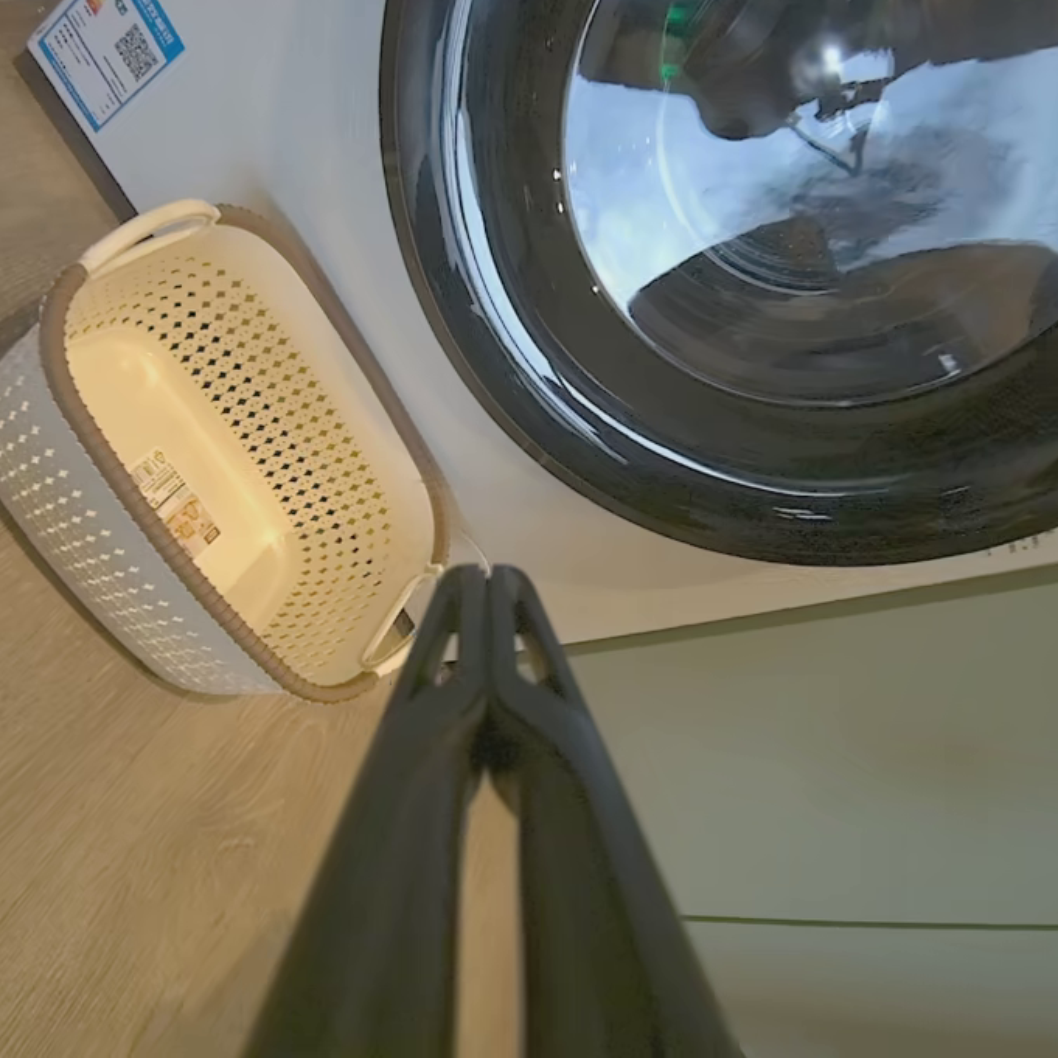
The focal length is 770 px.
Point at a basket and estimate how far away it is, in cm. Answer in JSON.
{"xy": [198, 446], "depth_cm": 58.2}
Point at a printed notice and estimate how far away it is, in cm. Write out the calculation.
Pixel: (107, 42)
Opposite edges: (72, 0), (149, 81)
Span in the image = √((149 − 72)² + (81 − 0)²) = 112 px
Real span ≈ 7.3 cm
Distance = focal length × real span ÷ span in the image = 770 × 7.3 ÷ 112 = 50.2 cm
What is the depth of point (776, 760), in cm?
64.5
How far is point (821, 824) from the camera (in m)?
0.673
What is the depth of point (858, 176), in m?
0.398
